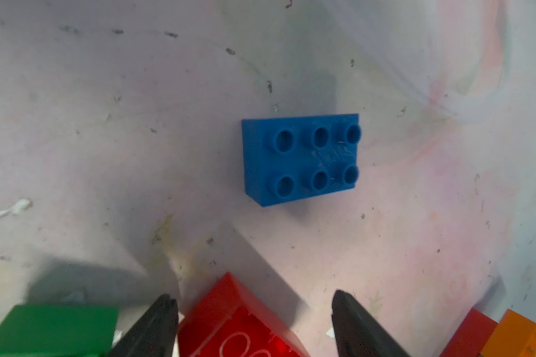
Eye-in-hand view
Q: From the wrist camera's point of view, how high or low is the blue brick at pixel column 298, row 152 relative to the gripper's aim? Give it in inches.
A: 2.1 up
Q: Quick one: lateral offset from the jaws to the blue brick at pixel column 298, row 152? Give it in inches.
A: 0.7 right
Q: fingertips to the blue brick at pixel column 298, row 152, forward component along the gripper's pointing direction only? Give it in inches.
A: 0.7
